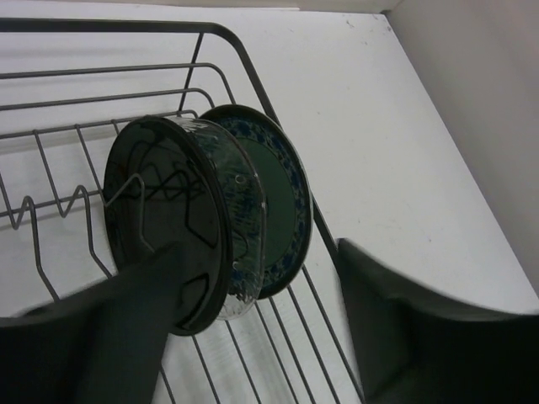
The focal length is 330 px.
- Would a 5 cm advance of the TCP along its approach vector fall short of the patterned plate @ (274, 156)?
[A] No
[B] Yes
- B
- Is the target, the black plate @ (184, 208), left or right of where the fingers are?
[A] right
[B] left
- B
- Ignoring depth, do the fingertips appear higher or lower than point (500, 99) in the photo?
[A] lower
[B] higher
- A
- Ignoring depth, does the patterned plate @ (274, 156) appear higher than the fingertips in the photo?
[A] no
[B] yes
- B
